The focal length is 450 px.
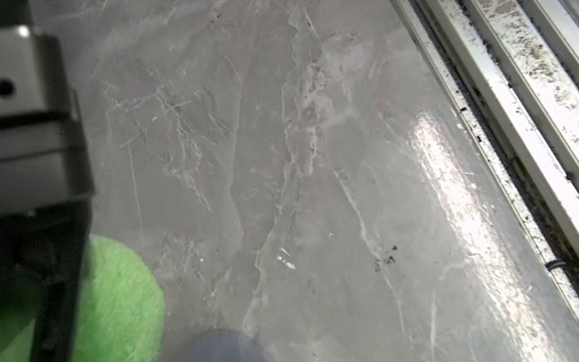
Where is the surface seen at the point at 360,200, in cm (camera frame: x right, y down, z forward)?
(4.0, 1.1, 27.2)

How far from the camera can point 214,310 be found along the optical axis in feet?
0.853

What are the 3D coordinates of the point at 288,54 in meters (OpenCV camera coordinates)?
(-0.003, -0.081, 0.312)

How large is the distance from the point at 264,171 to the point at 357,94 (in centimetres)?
7.5

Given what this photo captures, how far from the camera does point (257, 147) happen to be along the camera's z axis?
292 millimetres

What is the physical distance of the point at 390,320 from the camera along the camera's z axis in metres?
0.248

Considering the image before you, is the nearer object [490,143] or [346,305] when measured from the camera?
[346,305]

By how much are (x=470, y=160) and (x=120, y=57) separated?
9.98 inches

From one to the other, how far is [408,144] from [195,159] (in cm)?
13.5

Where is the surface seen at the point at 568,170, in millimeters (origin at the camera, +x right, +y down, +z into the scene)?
(150, -5, 269)

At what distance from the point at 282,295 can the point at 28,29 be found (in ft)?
0.690

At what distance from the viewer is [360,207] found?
0.271 meters

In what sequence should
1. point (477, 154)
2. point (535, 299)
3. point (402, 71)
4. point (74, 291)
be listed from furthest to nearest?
point (402, 71) > point (477, 154) > point (535, 299) > point (74, 291)

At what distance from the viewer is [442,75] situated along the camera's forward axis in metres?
0.295

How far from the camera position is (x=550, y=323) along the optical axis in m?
0.241

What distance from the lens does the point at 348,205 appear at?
0.891 feet

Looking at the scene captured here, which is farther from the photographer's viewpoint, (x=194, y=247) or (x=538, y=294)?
(x=194, y=247)

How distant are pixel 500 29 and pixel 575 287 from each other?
5.74 inches

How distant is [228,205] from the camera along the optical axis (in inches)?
11.08

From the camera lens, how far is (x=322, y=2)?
1.055 ft

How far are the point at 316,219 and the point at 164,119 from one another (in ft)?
0.420

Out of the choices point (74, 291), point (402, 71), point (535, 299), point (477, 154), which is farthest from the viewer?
point (402, 71)
